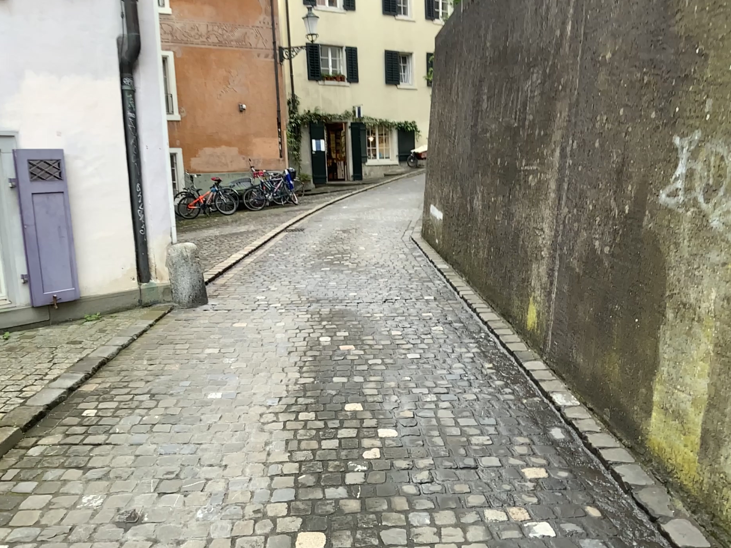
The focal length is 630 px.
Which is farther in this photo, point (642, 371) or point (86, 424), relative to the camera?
point (86, 424)

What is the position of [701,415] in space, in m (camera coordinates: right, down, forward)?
(1.22, 0.52, 2.31)

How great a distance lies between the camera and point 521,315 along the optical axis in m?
4.36

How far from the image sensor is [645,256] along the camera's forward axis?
2.74 meters

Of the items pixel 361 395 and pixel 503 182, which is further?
pixel 503 182

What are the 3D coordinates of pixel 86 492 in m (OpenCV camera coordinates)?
(-1.14, 0.89, 2.56)

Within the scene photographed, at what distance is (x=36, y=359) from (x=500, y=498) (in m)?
3.02

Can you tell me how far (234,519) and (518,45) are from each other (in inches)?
149

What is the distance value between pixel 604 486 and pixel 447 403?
3.26 feet

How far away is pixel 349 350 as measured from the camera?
13.8ft

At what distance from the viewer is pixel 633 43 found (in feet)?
9.58

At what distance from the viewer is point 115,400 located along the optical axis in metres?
3.44

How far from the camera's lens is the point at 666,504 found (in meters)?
2.38

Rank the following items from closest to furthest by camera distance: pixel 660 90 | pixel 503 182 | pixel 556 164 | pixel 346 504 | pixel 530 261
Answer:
pixel 346 504, pixel 660 90, pixel 556 164, pixel 530 261, pixel 503 182

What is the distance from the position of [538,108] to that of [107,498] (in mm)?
3366

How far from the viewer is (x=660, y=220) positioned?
2630mm

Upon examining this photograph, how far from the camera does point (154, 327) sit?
15.5ft

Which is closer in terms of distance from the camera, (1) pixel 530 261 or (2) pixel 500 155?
(1) pixel 530 261

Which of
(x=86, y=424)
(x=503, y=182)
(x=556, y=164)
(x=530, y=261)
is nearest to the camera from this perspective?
(x=86, y=424)

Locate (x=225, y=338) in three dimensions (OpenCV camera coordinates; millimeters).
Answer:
(-998, 462, 4476)

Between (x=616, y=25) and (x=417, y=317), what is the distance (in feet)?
8.25

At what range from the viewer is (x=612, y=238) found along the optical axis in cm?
305

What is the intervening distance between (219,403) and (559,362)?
1.92 m
